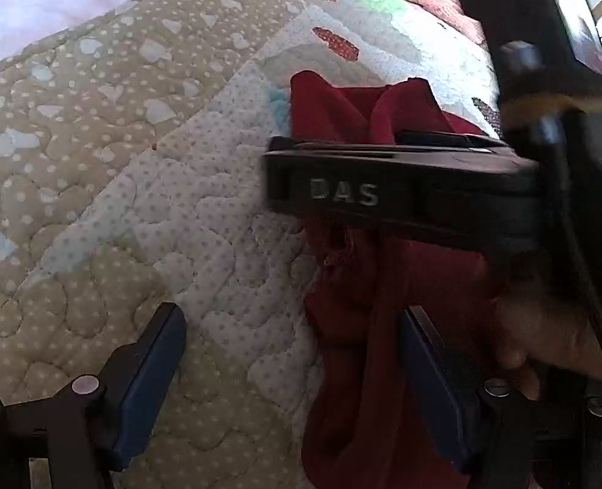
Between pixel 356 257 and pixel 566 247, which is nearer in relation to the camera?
pixel 566 247

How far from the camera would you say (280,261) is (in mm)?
148

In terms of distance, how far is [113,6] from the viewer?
0.594 feet

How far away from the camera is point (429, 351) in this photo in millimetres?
96

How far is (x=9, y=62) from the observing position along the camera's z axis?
0.126 metres

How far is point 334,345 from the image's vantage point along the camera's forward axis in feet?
0.452

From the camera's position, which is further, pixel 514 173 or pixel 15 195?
pixel 15 195

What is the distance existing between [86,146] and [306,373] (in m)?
0.121

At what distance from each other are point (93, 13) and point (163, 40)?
5.5cm

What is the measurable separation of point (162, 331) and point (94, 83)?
0.401 ft

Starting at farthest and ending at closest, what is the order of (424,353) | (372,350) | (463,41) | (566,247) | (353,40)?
(463,41) → (353,40) → (372,350) → (424,353) → (566,247)

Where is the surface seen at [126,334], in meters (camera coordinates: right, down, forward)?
(-0.055, 0.029, 0.108)

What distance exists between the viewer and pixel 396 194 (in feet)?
0.303

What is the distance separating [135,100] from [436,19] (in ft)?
1.532

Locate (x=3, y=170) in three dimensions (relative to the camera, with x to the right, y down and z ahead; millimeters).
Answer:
(-107, -25, 104)

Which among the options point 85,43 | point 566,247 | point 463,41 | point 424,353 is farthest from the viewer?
point 463,41

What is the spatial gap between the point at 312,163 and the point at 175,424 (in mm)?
90

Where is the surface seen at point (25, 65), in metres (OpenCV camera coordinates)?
(-0.132, -0.084, 0.131)

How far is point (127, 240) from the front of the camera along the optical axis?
121mm

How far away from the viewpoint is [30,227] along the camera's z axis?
0.338ft

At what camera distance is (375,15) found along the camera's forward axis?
0.362m

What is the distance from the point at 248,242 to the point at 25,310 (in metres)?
0.086

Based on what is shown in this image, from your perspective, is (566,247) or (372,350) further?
(372,350)
